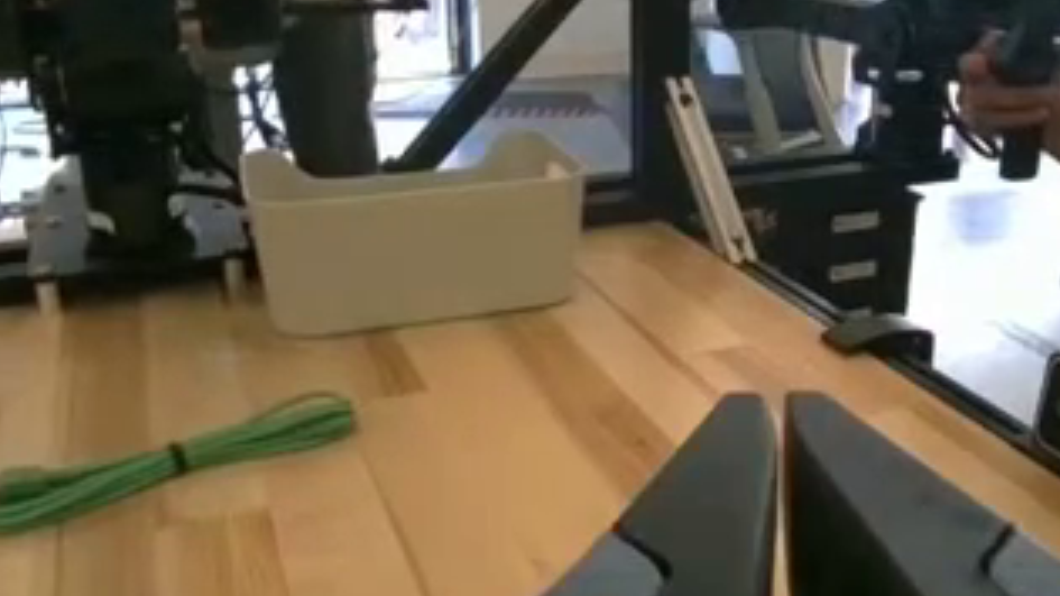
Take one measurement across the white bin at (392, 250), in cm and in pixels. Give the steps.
Actual size ≈ 18.1 cm
Edge pixels: (258, 246), (580, 221)
Size in pixels = sqrt((580 - 258)^2 + (246 - 221)^2) = 323 px
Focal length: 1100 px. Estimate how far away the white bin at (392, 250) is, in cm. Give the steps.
Distance from the camera = focal length * actual size / size in pixels = 1100 * 18.1 / 323 = 61.6 cm
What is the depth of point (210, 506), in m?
0.453
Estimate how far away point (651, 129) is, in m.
0.810
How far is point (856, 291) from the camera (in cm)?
92.3
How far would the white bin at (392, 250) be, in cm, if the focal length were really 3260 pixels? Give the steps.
Distance from the camera = focal length * actual size / size in pixels = 3260 * 18.1 / 323 = 182.7 cm
